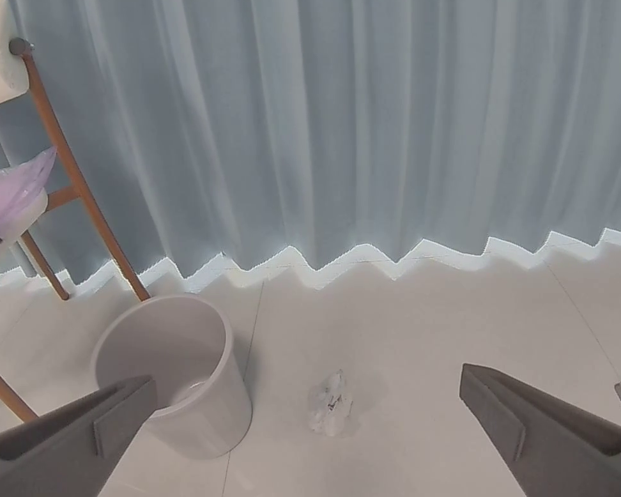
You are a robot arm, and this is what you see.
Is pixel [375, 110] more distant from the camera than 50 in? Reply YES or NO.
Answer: NO
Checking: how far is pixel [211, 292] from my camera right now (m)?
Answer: Roughly 0.845 m
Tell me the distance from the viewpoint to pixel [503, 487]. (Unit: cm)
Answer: Roughly 44.1 cm
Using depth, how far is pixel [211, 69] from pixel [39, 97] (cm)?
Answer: Roughly 36.2 cm
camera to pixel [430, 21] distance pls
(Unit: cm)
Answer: Roughly 53.9 cm
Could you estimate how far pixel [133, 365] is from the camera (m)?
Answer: Roughly 0.585 m
